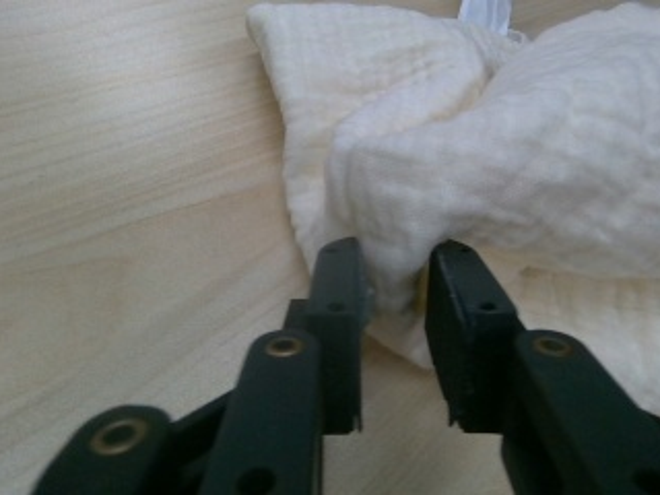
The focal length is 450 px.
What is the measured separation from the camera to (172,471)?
6.0cm

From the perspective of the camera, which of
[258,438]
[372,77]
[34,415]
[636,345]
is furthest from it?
[372,77]

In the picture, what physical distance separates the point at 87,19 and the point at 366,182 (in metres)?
0.159

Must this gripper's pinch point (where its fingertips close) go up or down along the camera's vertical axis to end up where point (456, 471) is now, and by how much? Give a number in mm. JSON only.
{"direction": "down", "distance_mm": 52}

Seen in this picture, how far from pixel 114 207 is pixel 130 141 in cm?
2.8

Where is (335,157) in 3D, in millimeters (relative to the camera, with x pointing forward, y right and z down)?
(109, 1, -22)

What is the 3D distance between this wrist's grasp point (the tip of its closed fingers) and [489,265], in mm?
29

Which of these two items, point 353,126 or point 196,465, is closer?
point 196,465

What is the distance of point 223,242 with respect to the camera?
0.140 m

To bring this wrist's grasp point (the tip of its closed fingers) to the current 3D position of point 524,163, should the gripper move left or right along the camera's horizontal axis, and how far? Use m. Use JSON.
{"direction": "right", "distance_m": 0.026}

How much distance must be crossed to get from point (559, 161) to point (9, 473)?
0.136 metres

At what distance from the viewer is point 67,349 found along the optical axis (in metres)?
0.115

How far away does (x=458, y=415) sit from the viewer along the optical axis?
0.247 ft

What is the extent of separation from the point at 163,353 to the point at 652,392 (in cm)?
13.7

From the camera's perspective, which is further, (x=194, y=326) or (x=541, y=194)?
(x=194, y=326)

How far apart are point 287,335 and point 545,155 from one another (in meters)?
0.064

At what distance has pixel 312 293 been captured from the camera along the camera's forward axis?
8.1 cm

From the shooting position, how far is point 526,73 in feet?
0.368

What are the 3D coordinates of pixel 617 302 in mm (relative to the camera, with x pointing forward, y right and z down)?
(140, 93, 18)

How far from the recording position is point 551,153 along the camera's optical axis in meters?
0.091

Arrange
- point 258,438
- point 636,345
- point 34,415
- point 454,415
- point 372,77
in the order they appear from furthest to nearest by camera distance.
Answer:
1. point 372,77
2. point 636,345
3. point 34,415
4. point 454,415
5. point 258,438

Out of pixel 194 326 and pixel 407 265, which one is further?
pixel 194 326

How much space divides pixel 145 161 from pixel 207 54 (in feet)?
0.210

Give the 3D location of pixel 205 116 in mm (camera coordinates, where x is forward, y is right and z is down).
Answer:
(168, -46, -48)

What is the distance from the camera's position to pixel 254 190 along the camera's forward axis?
15.3 centimetres

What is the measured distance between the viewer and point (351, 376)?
74mm

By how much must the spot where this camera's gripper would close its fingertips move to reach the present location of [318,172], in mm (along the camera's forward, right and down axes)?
(29, -18, -31)
